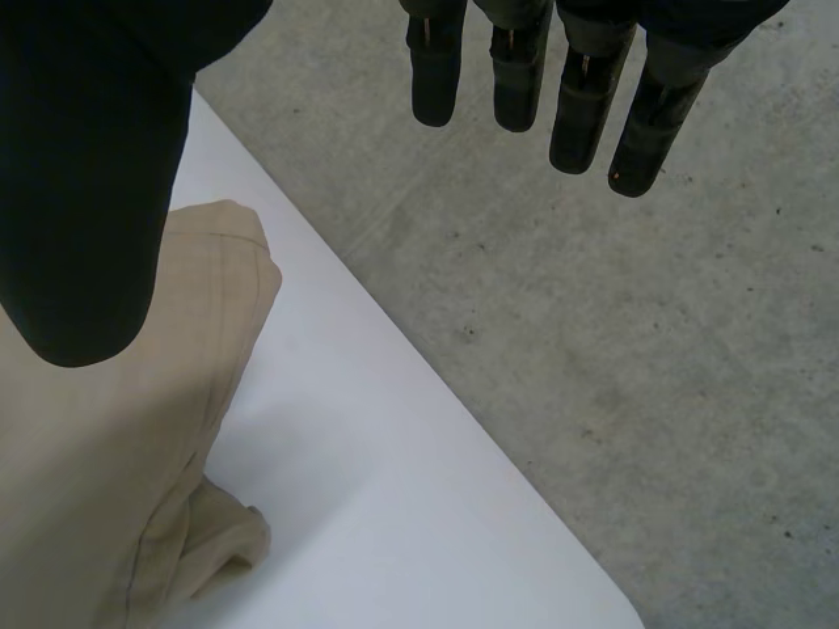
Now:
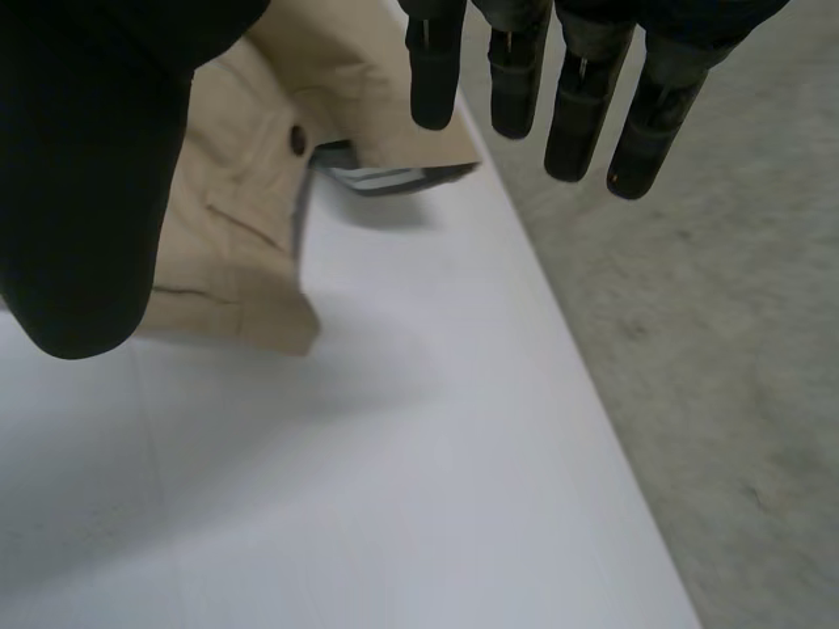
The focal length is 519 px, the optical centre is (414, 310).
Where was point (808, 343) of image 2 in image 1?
[590, 309]
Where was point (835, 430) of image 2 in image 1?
[626, 367]
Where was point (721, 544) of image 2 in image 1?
[580, 481]
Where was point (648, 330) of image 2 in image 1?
[477, 331]
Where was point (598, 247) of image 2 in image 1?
[417, 272]
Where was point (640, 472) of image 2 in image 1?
[507, 447]
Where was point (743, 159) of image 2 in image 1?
[505, 176]
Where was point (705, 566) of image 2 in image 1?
[575, 502]
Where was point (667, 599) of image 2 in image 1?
[555, 542]
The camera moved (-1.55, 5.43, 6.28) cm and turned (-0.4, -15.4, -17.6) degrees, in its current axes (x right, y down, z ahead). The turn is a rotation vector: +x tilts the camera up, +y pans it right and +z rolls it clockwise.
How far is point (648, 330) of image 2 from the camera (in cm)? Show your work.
Match in image 1: (477, 331)
Lens distortion: small
Corrected for the turn = (477, 331) rotated by (0.4, 15.4, 17.6) degrees = (615, 370)
Shift in y = 370 - 330 = 40 px
Pixels from centre = 370 - 310 = 60 px
Depth = (focal length × move down - pixels from centre × move ahead) / shift = (519 × 5.43 - 60 × 6.28) / 40 = (2818.17 - 376.8) / 40 = 2441.37 / 40 = 61.0 cm
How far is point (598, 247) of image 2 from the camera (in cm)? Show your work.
Match in image 1: (417, 272)
Lens distortion: small
Corrected for the turn = (417, 272) rotated by (0.4, 15.4, 17.6) degrees = (571, 292)
Shift in y = 292 - 247 = 45 px
Pixels from centre = 292 - 310 = -18 px
Depth = (focal length × move down - pixels from centre × move ahead) / shift = (519 × 5.43 - (-18) × 6.28) / 45 = (2818.17 - (-113.04)) / 45 = 2931.21 / 45 = 65.1 cm
